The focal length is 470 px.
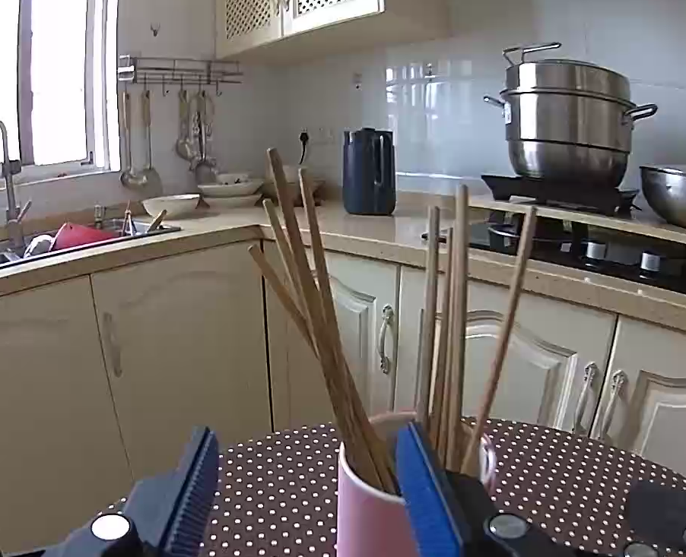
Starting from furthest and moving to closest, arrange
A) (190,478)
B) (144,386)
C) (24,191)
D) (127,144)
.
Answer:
(127,144) → (24,191) → (144,386) → (190,478)

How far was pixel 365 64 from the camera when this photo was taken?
1509 mm

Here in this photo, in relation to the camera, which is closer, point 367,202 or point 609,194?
point 609,194

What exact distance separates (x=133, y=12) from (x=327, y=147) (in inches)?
34.37

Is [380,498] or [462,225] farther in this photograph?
[462,225]

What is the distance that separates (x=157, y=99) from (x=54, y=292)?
2.994 feet

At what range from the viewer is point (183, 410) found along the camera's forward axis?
1.034 meters

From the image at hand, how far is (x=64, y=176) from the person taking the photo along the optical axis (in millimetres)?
1232

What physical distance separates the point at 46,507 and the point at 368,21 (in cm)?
145.3

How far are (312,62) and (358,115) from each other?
29.9cm

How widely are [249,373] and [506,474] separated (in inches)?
35.40

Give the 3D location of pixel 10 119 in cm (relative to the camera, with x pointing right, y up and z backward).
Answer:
(-103.1, 53.4, -114.4)

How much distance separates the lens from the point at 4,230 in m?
1.076

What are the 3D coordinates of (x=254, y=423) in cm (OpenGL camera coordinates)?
(-23.8, -39.3, -121.0)

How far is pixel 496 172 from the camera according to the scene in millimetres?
1309

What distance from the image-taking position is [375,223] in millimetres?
1132

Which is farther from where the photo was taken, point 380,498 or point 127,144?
point 127,144

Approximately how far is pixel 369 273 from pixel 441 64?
0.808m

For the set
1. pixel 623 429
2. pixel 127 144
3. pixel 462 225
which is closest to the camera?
pixel 462 225

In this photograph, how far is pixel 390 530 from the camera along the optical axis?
0.196 meters

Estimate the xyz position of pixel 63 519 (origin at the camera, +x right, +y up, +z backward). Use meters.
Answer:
(-0.622, -0.533, -0.808)

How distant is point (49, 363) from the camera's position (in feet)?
2.529

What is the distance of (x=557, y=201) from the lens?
2.653ft
